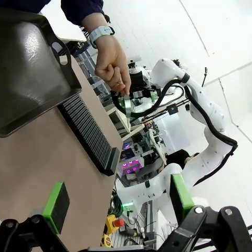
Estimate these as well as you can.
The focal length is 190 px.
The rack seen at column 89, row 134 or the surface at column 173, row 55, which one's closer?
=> the rack seen at column 89, row 134
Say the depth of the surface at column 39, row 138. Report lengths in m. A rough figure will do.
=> 0.49 m
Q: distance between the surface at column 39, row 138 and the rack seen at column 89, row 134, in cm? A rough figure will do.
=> 27 cm
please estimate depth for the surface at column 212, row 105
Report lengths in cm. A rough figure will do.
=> 75 cm
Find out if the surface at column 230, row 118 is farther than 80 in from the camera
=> yep
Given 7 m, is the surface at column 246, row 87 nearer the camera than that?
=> yep
